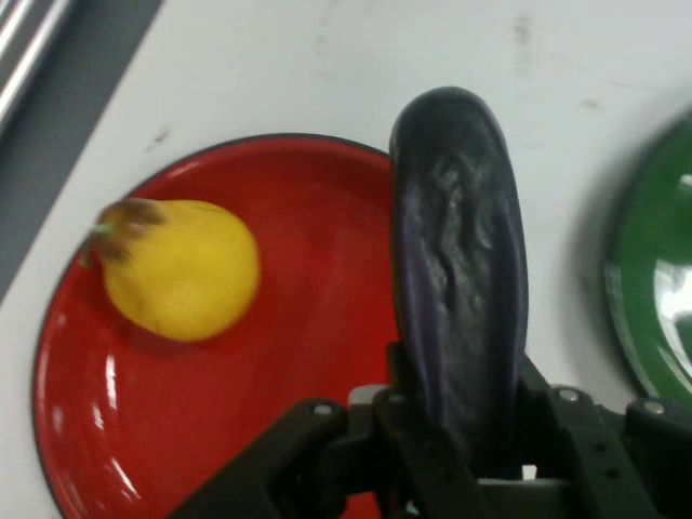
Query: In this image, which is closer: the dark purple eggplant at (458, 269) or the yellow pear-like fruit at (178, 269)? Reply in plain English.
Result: The dark purple eggplant at (458, 269) and the yellow pear-like fruit at (178, 269) differ in depth, and the closer of them is the dark purple eggplant.
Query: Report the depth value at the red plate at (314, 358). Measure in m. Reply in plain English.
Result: The estimated depth of the red plate at (314, 358) from the camera is 0.351 metres.
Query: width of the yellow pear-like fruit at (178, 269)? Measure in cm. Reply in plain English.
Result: The yellow pear-like fruit at (178, 269) is roughly 7.7 centimetres across.
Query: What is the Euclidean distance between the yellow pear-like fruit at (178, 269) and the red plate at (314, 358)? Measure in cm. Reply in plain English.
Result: The yellow pear-like fruit at (178, 269) and the red plate at (314, 358) sit about 8.8 centimetres from each other.
